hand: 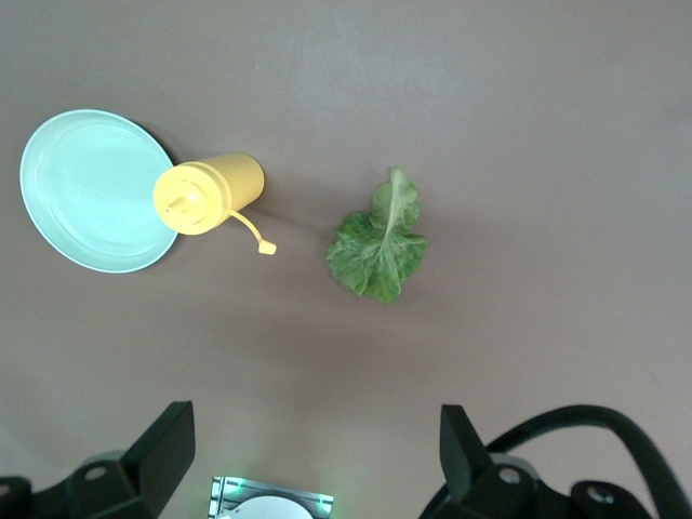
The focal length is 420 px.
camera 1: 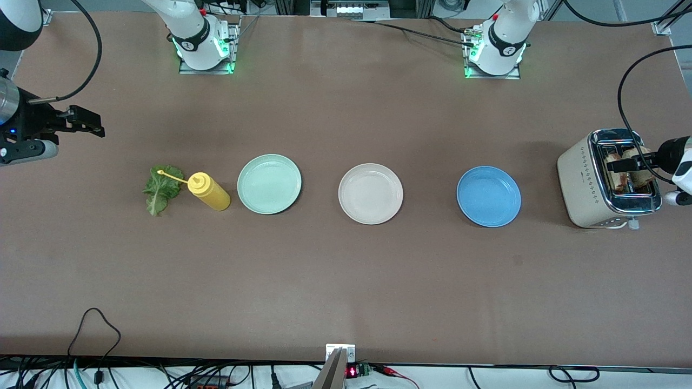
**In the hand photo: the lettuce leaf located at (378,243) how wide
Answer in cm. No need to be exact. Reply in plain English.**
11cm wide.

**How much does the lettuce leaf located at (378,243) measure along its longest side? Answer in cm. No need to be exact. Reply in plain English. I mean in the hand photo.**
About 15cm.

